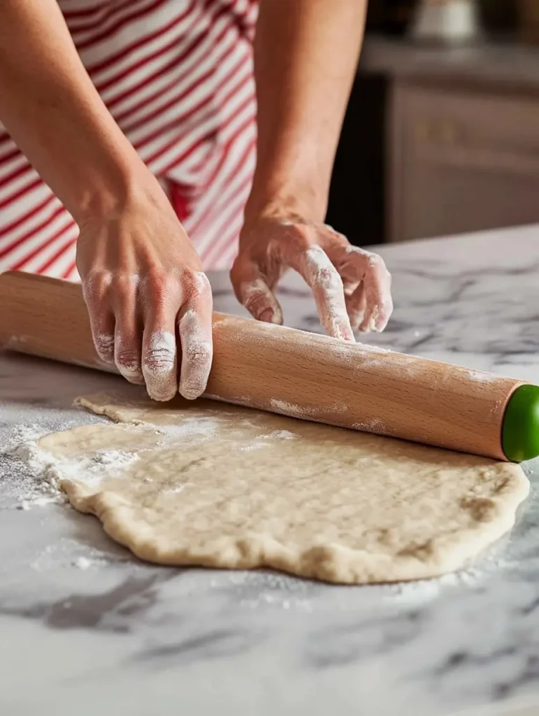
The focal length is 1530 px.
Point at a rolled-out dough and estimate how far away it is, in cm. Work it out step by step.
Position in the image: (282, 493)
Endpoints: (39, 443), (512, 522)
Apparent size = sqrt((512 - 39)^2 + (522 - 443)^2) = 480 px
Real size: about 26.0 cm
Distance from the camera = focal length * real size / apparent size = 1530 * 26.0 / 480 = 82.9 cm
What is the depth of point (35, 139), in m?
1.03
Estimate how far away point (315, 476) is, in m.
0.85
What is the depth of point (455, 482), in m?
0.84
